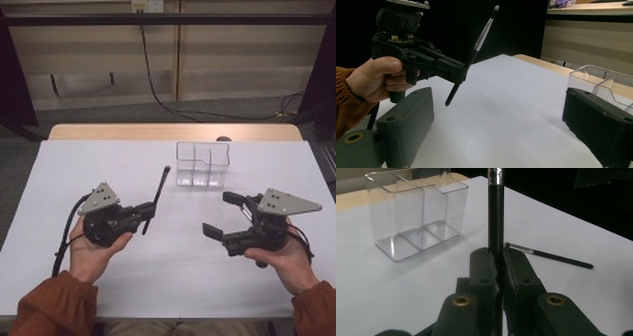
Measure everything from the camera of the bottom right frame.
Can you tell me whether pixel column 342, row 236 or the handle near column 494, row 217 is closer to the camera?
Answer:
The handle near column 494, row 217
camera to pixel column 411, row 190 distance pls
[millimeters]
Answer:
245 mm
Estimate the camera's range to pixel column 461, row 248. [millimeters]
Answer:
341 mm
Need depth of pixel column 597, row 175 from the camera. [millimeters]
Answer:
200 mm
